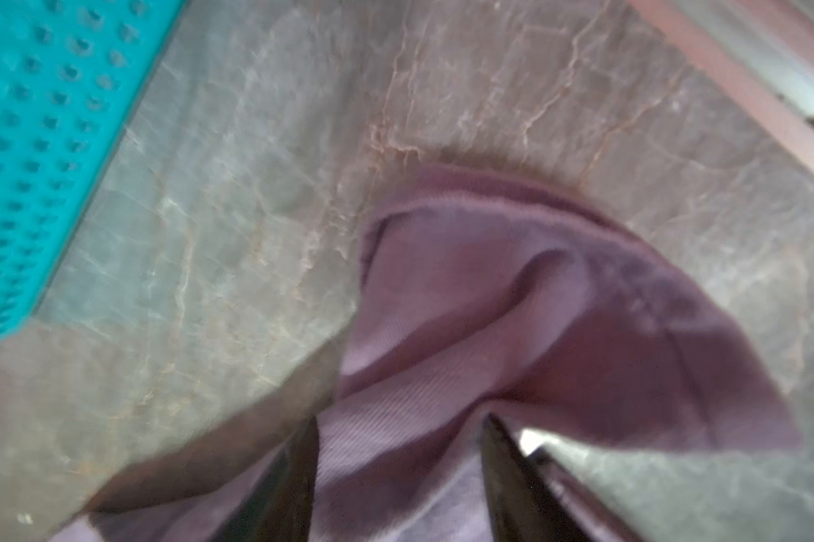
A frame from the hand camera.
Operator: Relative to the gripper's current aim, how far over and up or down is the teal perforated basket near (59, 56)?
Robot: Needs 0.118 m left and 0.100 m up to point at the teal perforated basket.
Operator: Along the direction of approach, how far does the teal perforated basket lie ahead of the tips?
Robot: Close to 0.061 m.
